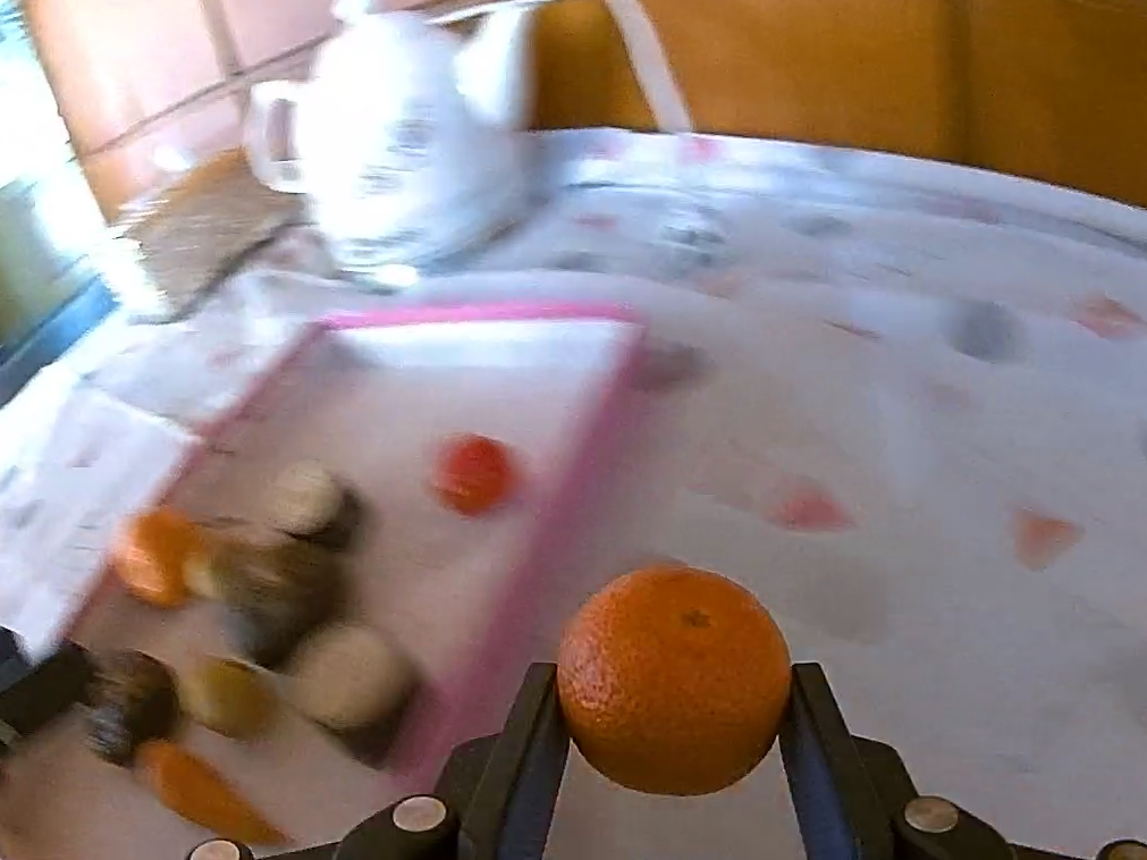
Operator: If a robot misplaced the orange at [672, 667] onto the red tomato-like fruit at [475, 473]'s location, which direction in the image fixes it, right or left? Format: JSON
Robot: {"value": "right"}
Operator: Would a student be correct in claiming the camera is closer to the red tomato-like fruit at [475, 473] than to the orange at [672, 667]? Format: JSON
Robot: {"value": "no"}
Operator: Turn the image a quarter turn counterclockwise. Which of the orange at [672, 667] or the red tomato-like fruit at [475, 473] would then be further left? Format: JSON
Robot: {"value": "the red tomato-like fruit"}
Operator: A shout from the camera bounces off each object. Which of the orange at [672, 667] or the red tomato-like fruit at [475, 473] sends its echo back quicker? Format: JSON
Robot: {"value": "the orange"}
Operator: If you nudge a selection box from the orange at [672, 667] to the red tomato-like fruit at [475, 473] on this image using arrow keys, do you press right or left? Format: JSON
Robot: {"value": "left"}
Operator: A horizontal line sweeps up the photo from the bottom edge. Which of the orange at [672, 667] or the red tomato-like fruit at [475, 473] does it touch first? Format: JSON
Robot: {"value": "the orange"}
